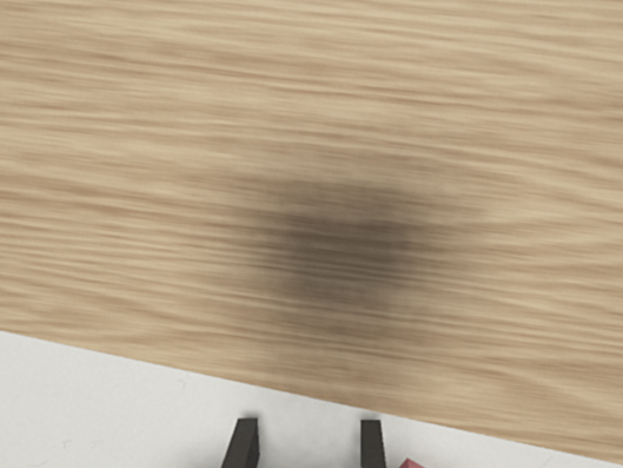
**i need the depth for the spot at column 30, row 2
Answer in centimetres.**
Roughly 10.4 cm.

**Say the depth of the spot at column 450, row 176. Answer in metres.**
Roughly 0.106 m.

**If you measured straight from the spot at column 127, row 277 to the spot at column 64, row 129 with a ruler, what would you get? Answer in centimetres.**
Roughly 4.2 cm.

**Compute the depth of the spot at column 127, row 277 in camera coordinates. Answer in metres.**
Roughly 0.121 m.

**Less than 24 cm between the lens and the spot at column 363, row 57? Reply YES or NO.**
YES.

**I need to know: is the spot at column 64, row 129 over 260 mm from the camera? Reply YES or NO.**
NO.

